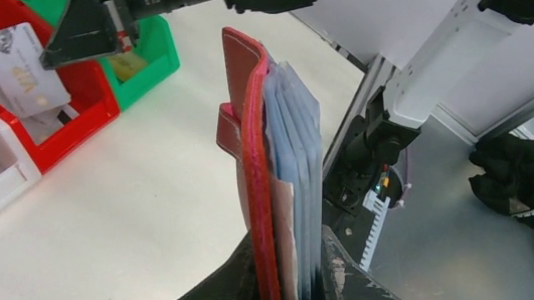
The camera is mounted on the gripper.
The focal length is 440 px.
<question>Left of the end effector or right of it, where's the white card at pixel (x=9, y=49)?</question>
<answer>left</answer>
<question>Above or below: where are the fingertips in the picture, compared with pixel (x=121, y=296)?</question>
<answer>above</answer>
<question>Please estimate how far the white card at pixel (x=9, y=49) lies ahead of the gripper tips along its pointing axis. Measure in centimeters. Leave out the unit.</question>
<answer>30.4</answer>
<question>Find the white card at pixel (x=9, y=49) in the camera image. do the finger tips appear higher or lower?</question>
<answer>lower</answer>
